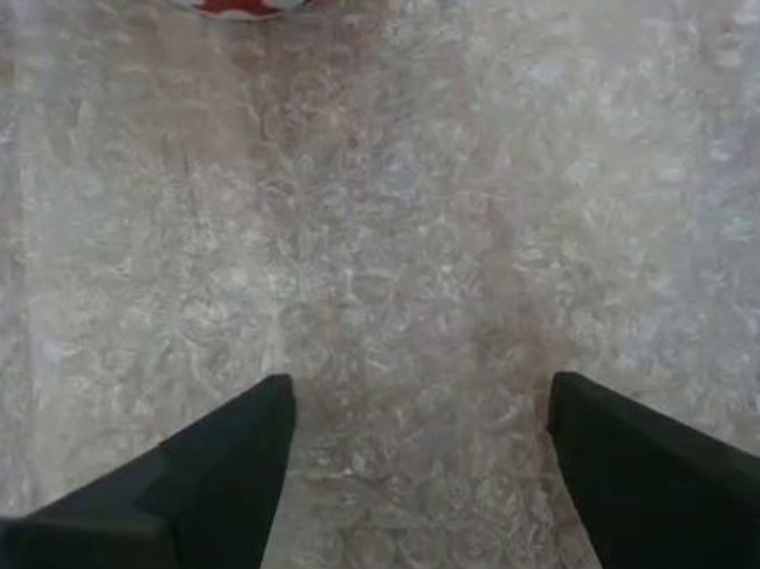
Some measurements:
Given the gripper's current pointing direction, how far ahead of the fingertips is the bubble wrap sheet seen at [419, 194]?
28 mm from the fingertips.
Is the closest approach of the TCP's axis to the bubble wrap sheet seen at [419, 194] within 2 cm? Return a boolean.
false
